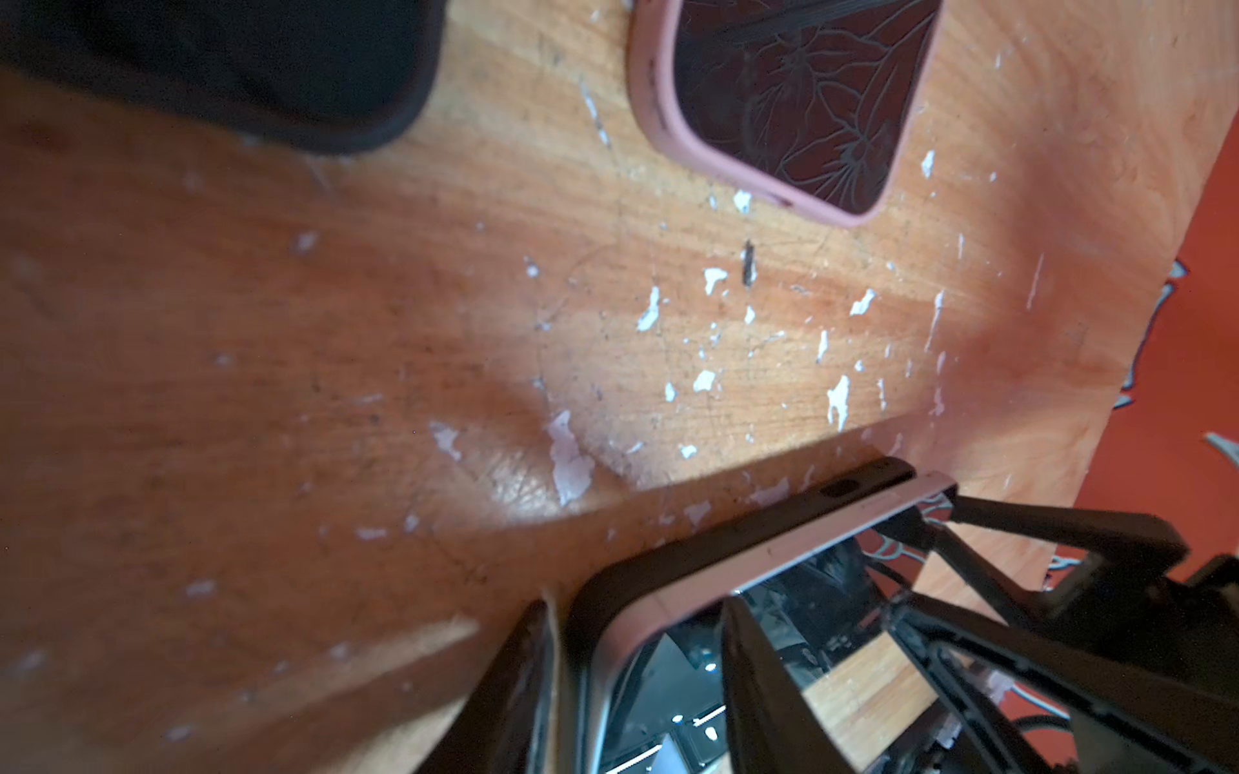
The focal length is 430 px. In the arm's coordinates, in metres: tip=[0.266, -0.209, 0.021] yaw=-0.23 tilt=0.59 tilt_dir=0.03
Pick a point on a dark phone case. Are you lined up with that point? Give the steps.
Dark phone case: pixel (643, 573)
Where the gripper would land: (625, 623)
Offset right in the image ≈ 0.006 m
Offset up in the image ≈ 0.008 m
Image right, in the arm's axes = (cos(yaw), sin(yaw)) = (cos(-0.23), sin(-0.23)) = (0.974, -0.228)
Image up, in the arm's axes = (-sin(yaw), cos(yaw)) = (0.228, 0.974)
Move = offset right · image right + offset up · image up = 0.006 · (0.974, -0.228) + 0.008 · (0.228, 0.974) = (0.008, 0.006) m
Goal = tip + move = (0.266, -0.209) + (0.008, 0.006) = (0.274, -0.203) m
Length of the move = √(0.008² + 0.006²) = 0.010 m
Lined up (within 0.02 m)? 0.010 < 0.02, so yes
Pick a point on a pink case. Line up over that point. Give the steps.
Pink case: pixel (681, 151)
Where the gripper would land: (625, 623)
Offset right in the image ≈ 0.014 m
Offset up in the image ≈ 0.089 m
Image right, in the arm's axes = (cos(yaw), sin(yaw)) = (cos(-0.23), sin(-0.23)) = (0.974, -0.228)
Image up, in the arm's axes = (-sin(yaw), cos(yaw)) = (0.228, 0.974)
Move = offset right · image right + offset up · image up = 0.014 · (0.974, -0.228) + 0.089 · (0.228, 0.974) = (0.034, 0.083) m
Goal = tip + move = (0.266, -0.209) + (0.034, 0.083) = (0.300, -0.126) m
Length of the move = √(0.034² + 0.083²) = 0.090 m
Lined up to begin with (within 0.02 m)? 0.090 ≥ 0.02, so no
